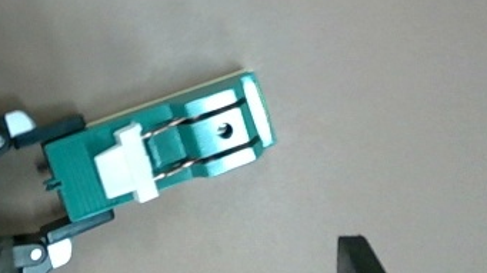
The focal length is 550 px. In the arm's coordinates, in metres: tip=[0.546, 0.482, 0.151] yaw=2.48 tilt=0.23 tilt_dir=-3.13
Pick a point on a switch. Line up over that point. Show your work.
Switch: pixel (159, 150)
Going straight down, the gripper lands at: (147, 179)
Gap right in the image ≈ 0.007 m
Gap up in the image ≈ 0.013 m
Image right, in the arm's axes = (cos(yaw), sin(yaw)) = (cos(2.48), sin(2.48)) = (-0.789, 0.614)
Image up, in the arm's axes = (-sin(yaw), cos(yaw)) = (-0.614, -0.789)
Move = gap right * image right + gap up * image up = 0.007 * (-0.789, 0.614) + 0.013 * (-0.614, -0.789) = (-0.014, -0.006) m
Goal = tip + move = (0.546, 0.482) + (-0.014, -0.006) = (0.532, 0.476) m
Length of the move = sqrt((-0.014)^2 + (-0.006)^2) = 0.015 m
Already lined up (within 0.02 m)? 0.015 < 0.02, so yes
